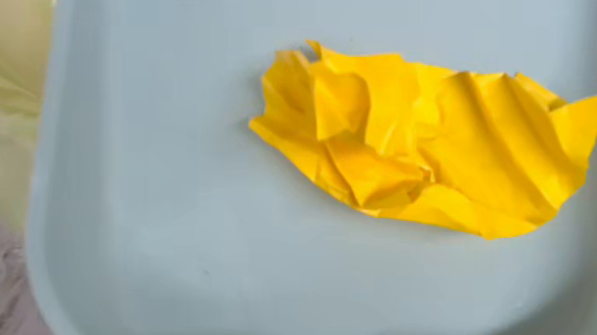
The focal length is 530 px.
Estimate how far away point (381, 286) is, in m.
0.12
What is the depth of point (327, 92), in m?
0.12
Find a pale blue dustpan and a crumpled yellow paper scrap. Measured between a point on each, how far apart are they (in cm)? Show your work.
Pale blue dustpan: at (273, 237), depth ≈ 11.9 cm
Crumpled yellow paper scrap: at (434, 140), depth ≈ 12.2 cm
Difference in the image plane ≈ 4.3 cm
Depth difference = 12.2 − 11.9 = 0.3 cm
Straight-line distance = √(difference in the image plane² + depth difference²) = √(4.3² + 0.3²) = 4.3 cm
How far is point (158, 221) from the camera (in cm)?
11.7
